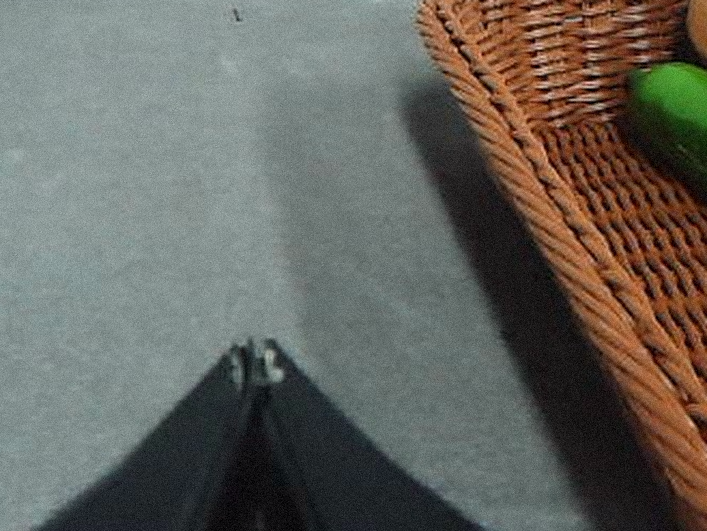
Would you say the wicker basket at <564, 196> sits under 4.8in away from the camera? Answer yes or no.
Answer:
No
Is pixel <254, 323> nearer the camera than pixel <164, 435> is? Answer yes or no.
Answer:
No
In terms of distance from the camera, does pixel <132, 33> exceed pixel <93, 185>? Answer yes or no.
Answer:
Yes
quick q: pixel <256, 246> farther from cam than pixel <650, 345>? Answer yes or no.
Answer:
Yes
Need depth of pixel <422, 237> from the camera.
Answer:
Roughly 14in
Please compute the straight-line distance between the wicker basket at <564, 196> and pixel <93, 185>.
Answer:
Roughly 8in
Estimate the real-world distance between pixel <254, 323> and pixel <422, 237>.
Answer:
Roughly 3in
